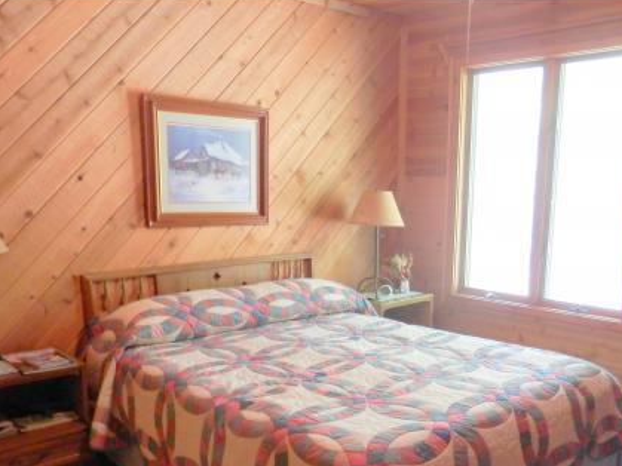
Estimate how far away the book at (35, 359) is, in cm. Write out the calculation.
Opposite edges: (3, 357), (75, 362)
Physical span ≈ 31.0 cm
Span in the image = √((75 - 3)² + (362 - 357)²) = 72 px
Focal length ≈ 620 px
Depth = focal length · physical span / span in the image = 620 · 31.0 / 72 = 266.9 cm
